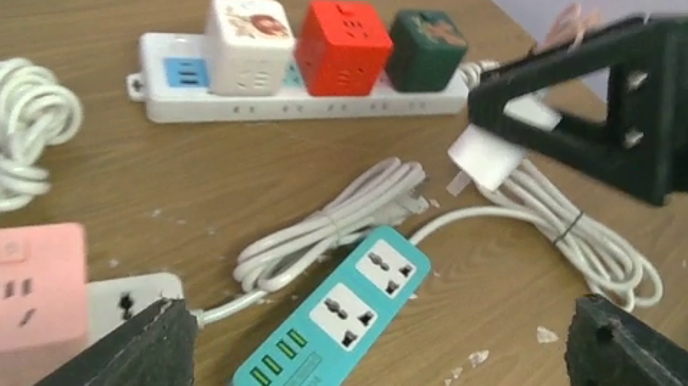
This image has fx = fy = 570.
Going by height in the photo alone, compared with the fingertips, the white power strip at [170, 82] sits higher.
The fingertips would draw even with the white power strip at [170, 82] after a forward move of 337 millimetres.
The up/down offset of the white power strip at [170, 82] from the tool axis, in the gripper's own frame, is 81 millimetres down.
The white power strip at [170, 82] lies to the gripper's left.
